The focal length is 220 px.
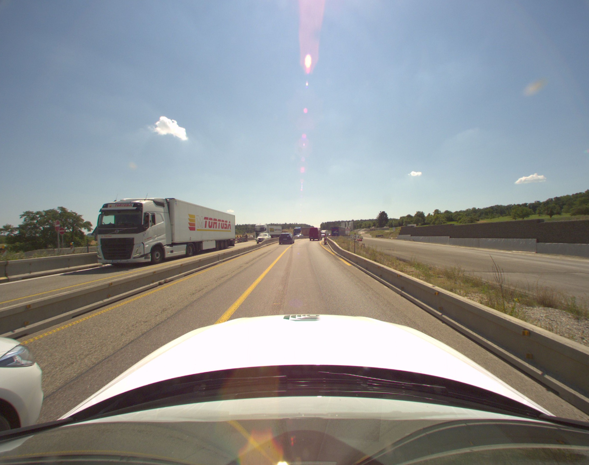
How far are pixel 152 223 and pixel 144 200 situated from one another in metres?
1.52

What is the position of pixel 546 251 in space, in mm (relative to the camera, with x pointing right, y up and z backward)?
(36293, -3012, -32309)

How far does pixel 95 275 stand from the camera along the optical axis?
9.41m

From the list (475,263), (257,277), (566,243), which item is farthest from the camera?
(566,243)

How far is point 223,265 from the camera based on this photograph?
11114 millimetres

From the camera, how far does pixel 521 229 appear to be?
36.3 m

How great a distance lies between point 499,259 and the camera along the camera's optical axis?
2410cm

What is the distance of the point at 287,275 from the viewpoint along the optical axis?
25.8 feet

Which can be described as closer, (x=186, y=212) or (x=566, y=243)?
(x=186, y=212)

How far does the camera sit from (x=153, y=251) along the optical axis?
12375mm

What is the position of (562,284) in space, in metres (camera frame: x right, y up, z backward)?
(15.81, -3.13, -13.18)

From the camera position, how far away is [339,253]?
1432 centimetres

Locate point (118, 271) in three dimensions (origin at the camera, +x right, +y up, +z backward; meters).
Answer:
(-8.46, -1.87, -10.32)

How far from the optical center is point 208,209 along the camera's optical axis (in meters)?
19.8

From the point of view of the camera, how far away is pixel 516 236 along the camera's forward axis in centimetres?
3726

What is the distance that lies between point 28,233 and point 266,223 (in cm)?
5300

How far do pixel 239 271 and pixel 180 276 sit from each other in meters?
2.12

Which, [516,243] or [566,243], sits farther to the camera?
[516,243]

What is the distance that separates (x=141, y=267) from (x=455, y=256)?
31.8 meters

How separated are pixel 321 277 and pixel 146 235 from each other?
34.0 ft

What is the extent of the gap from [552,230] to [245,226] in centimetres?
5172

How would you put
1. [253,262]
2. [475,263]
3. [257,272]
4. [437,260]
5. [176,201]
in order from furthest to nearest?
[437,260] → [475,263] → [176,201] → [253,262] → [257,272]

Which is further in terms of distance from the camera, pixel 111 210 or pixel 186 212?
pixel 186 212
